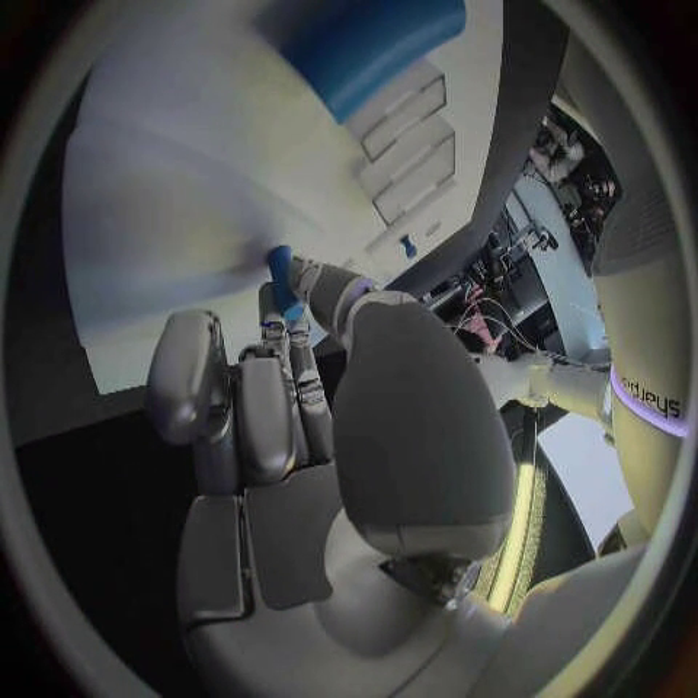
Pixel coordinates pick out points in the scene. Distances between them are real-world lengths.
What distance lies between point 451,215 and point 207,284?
0.940 ft

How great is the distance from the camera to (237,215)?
89 mm

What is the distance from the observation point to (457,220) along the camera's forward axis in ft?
0.804

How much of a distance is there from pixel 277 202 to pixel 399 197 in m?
0.085

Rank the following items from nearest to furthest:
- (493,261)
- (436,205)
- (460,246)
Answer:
1. (436,205)
2. (460,246)
3. (493,261)

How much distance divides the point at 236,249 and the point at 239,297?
4.5 cm

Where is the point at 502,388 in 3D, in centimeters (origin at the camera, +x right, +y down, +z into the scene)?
(34.9, 7.4, 34.6)

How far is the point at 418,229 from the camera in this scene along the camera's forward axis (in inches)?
8.00

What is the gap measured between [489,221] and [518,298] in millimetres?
1154

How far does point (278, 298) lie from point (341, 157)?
0.259ft

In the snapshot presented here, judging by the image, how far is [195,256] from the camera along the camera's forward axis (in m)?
0.089

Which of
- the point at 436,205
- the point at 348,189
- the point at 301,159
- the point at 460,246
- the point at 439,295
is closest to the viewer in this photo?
the point at 301,159

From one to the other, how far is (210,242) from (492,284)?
2.521 feet

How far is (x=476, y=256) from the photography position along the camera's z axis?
0.579 meters

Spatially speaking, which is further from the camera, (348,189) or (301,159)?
(348,189)

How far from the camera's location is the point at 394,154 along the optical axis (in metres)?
0.092

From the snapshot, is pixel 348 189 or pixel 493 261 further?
pixel 493 261

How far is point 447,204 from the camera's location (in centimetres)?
18.5

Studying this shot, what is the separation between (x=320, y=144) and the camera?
8.1 cm

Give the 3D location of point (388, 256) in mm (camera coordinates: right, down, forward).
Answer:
(56, -92, 233)

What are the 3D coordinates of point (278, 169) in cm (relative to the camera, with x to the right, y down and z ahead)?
(-3.4, -7.3, 8.1)

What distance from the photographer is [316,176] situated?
3.81 inches

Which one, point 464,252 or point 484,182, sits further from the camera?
point 464,252
